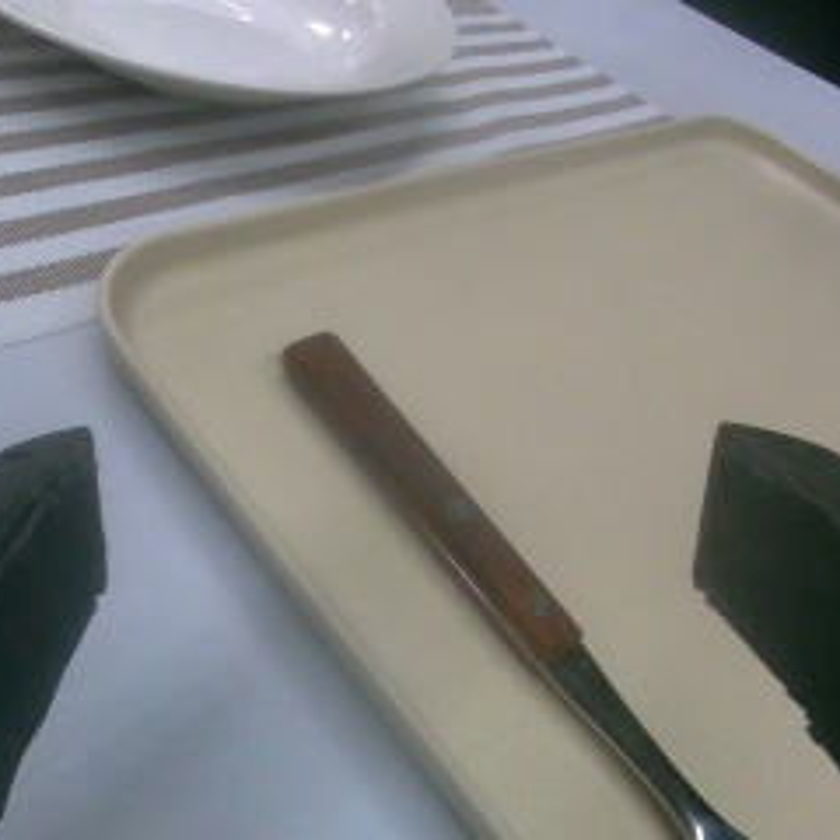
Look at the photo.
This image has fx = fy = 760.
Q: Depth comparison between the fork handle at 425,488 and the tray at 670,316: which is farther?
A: tray
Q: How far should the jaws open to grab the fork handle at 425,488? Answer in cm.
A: 1.6
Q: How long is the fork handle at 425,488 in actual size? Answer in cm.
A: 10.2
